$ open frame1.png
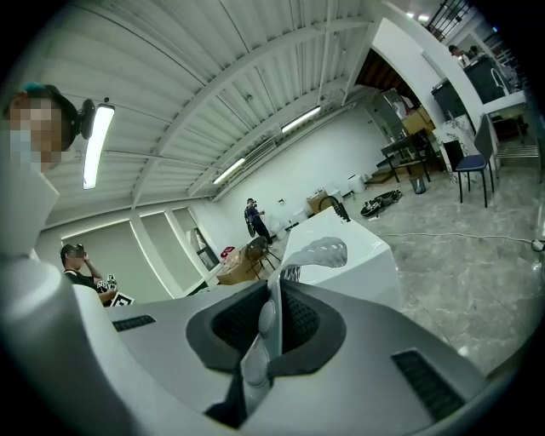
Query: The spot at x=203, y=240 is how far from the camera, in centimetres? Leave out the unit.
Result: 389
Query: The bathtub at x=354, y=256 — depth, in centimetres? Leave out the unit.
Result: 62
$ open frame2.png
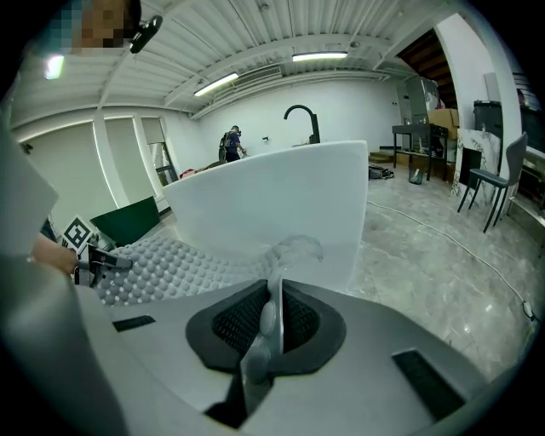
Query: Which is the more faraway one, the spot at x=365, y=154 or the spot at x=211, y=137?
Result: spot at x=211, y=137
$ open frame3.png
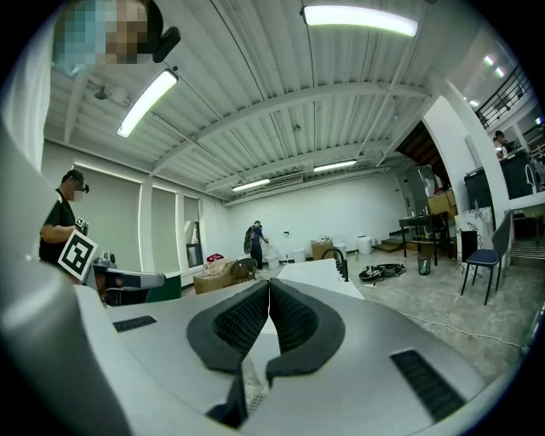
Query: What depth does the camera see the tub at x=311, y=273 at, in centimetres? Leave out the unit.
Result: 138
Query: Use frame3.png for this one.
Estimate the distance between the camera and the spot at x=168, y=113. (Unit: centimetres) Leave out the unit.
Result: 128
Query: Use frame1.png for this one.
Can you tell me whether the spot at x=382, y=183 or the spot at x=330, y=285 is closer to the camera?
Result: spot at x=330, y=285
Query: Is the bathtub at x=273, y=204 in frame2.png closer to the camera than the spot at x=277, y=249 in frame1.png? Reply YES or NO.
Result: YES
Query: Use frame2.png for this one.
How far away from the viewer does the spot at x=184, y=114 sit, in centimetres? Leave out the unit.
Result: 303
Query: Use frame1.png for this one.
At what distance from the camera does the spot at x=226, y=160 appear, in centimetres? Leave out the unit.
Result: 310
